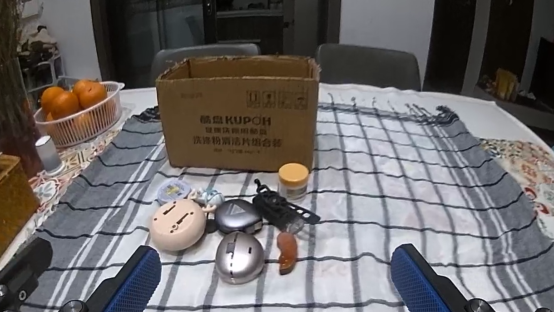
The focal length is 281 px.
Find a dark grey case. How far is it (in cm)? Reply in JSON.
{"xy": [235, 216], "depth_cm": 32.4}
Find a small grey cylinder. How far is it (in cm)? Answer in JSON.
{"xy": [52, 154], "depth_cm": 42.0}
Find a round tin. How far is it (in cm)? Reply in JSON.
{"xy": [173, 192], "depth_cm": 37.3}
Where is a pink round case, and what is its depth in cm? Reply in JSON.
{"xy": [177, 224], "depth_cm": 30.1}
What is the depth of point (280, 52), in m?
3.321
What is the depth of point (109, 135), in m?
0.563
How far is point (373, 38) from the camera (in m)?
1.452
